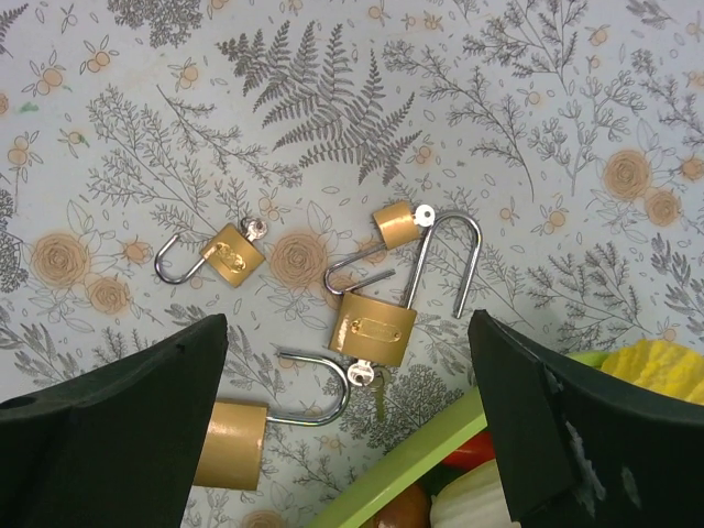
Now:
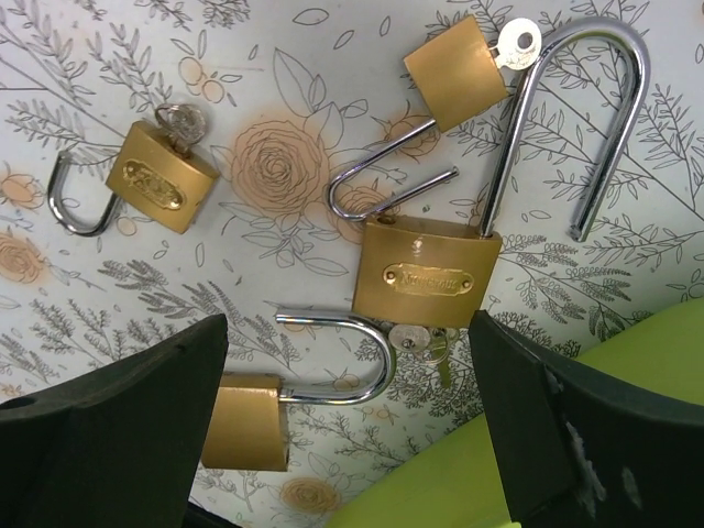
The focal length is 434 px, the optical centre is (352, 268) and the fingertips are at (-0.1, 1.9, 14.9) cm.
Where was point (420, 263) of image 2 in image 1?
[373, 318]
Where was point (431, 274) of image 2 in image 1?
[378, 326]
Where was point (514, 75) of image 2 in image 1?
[422, 229]
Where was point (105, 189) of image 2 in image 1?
[193, 258]
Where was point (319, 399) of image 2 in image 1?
[295, 421]
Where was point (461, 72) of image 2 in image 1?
[400, 223]
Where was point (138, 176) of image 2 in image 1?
[221, 250]
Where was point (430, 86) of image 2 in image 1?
[384, 227]
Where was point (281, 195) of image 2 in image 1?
[296, 274]
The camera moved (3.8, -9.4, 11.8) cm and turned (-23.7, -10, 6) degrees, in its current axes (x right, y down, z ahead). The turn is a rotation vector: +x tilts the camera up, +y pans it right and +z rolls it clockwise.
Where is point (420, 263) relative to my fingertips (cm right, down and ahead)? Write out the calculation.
In image 1: (373, 318)
Lens distortion: small
With the camera's turn undone = (373, 318) rotated by (23.7, 10, -6) degrees = (449, 126)
Parallax in y = 126 − 263 = -137 px
Pixels from centre = 126 − 268 = -142 px
Depth = (focal length × move down − pixels from centre × move ahead) ÷ parallax = (434 × (-9.4) − (-142) × 11.8) ÷ (-137) = (-4079.6 − (-1675.6)) ÷ (-137) = -2404 ÷ (-137) = 17.5 cm
Right of the camera = (x − centre x) × depth ÷ focal length = (420 − 352) × 17.5 ÷ 434 = 2.7 cm
Down from the camera = (y − centre y) × depth ÷ focal length = (263 − 268) × 17.5 ÷ 434 = -0.2 cm
Offset = (right, down, depth) − fingertips = (2.7, -0.2, 17.5) − (-0.1, 1.9, 14.9) = (2.8, -2.1, 2.6) cm
Is that point where the fingertips would close? no
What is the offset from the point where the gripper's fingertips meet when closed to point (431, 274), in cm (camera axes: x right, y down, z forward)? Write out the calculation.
In image 1: (378, 326)
Lens distortion: small
With the camera's turn undone = (378, 326) rotated by (23.7, 10, -6) degrees = (455, 134)
Parallax in y = 134 − 274 = -140 px
Pixels from centre = 134 − 268 = -134 px
Depth = (focal length × move down − pixels from centre × move ahead) ÷ parallax = (434 × (-9.4) − (-134) × 11.8) ÷ (-140) = (-4079.6 − (-1581.2)) ÷ (-140) = -2498.4 ÷ (-140) = 17.8 cm
Right of the camera = (x − centre x) × depth ÷ focal length = (431 − 352) × 17.8 ÷ 434 = 3.2 cm
Down from the camera = (y − centre y) × depth ÷ focal length = (274 − 268) × 17.8 ÷ 434 = 0.2 cm
Offset = (right, down, depth) − fingertips = (3.2, 0.2, 17.8) − (-0.1, 1.9, 14.9) = (3.3, -1.7, 2.9) cm
Is that point where the fingertips would close? no
